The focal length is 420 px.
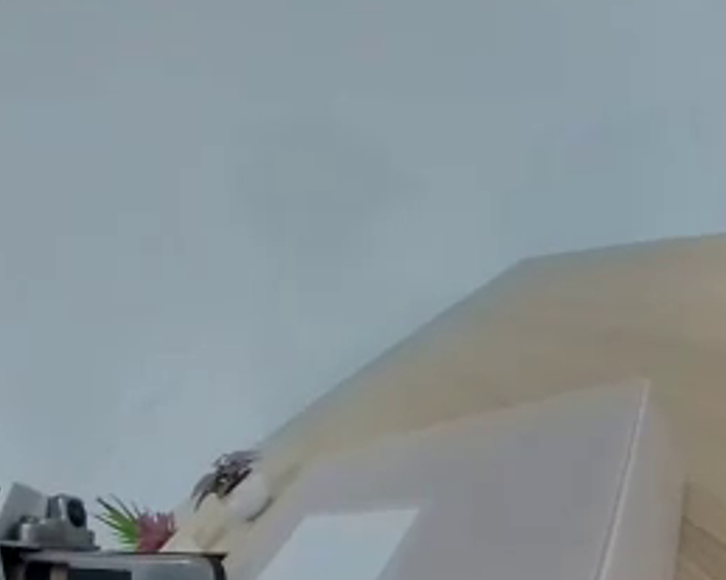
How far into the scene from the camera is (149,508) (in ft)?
3.030

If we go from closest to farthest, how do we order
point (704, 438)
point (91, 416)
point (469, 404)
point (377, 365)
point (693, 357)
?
point (704, 438) < point (693, 357) < point (469, 404) < point (377, 365) < point (91, 416)

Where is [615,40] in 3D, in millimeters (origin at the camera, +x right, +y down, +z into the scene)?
(586, -683, 947)

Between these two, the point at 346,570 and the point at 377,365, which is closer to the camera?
the point at 346,570

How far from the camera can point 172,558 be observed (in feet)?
0.555

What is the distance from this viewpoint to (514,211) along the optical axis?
93.7cm

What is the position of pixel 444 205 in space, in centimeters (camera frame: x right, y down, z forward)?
(17.0, -18.6, 93.4)

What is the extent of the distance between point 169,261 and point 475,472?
0.913 m

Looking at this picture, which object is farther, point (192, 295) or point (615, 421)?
point (192, 295)

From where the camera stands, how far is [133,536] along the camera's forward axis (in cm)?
46.5

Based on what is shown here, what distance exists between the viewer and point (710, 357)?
198 millimetres

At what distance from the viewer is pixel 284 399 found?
92.6 centimetres

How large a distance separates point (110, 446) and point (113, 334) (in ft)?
0.850

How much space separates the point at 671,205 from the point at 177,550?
4.124 ft

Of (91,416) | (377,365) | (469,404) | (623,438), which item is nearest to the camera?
(623,438)

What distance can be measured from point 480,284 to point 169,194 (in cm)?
69.1

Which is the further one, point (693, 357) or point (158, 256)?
point (158, 256)

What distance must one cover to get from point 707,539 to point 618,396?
2.58 inches

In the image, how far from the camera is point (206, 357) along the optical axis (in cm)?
92.5

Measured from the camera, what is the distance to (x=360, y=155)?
0.933 meters

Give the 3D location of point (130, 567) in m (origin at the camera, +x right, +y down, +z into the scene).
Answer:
(-0.114, 0.115, 0.162)

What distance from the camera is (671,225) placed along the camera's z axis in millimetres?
947

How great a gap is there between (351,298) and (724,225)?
1044 millimetres
